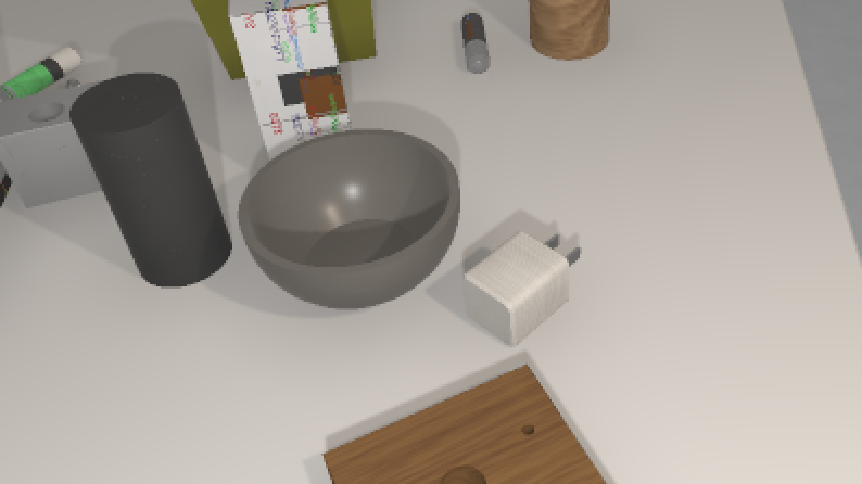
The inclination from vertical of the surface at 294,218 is 33 deg.
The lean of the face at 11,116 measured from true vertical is 90 deg.
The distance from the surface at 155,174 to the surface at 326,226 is 3.4 in.
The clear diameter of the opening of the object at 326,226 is 3.5 in.
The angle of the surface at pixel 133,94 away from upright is 90 deg.
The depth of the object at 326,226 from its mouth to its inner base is 1.5 in.
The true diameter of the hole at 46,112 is 0.7 in.
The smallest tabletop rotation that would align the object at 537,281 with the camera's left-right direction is 43 deg.
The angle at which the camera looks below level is 44 deg.
